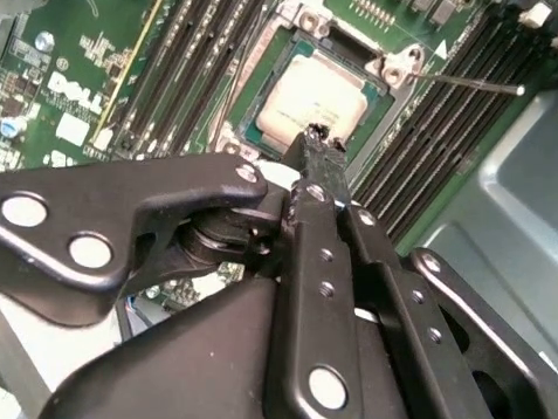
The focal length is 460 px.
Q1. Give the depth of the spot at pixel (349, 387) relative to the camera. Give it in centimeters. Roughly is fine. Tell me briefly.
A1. Looking through the camera, the spot at pixel (349, 387) is about 7 cm away.

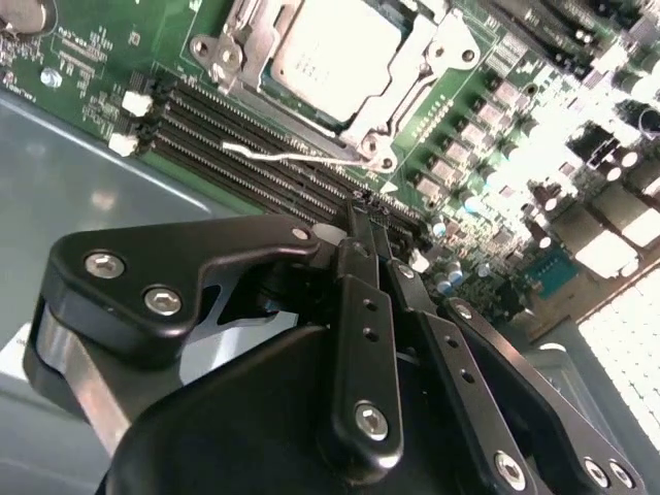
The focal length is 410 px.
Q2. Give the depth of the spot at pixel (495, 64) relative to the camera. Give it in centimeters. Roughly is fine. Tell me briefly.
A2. Looking through the camera, the spot at pixel (495, 64) is about 17 cm away.

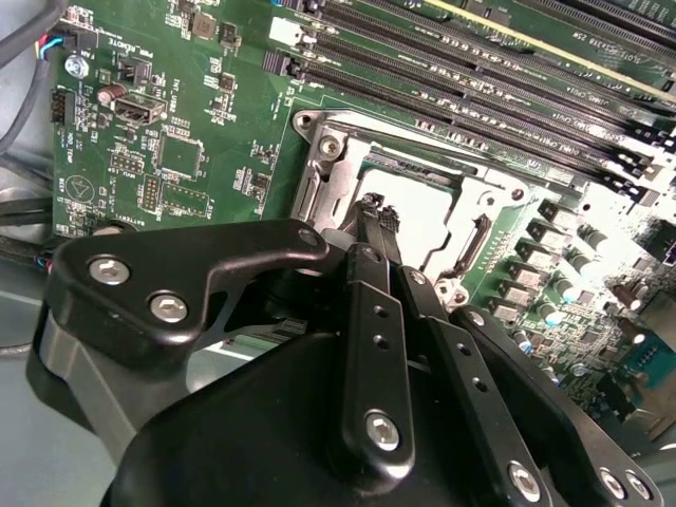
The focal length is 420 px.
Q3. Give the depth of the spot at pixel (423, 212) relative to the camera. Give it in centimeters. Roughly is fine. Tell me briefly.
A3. Looking through the camera, the spot at pixel (423, 212) is about 17 cm away.

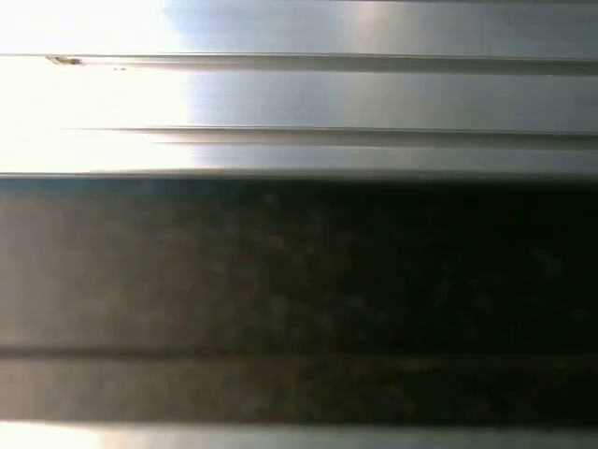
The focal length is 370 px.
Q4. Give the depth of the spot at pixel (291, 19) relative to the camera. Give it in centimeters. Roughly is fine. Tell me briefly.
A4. Looking through the camera, the spot at pixel (291, 19) is about 19 cm away.

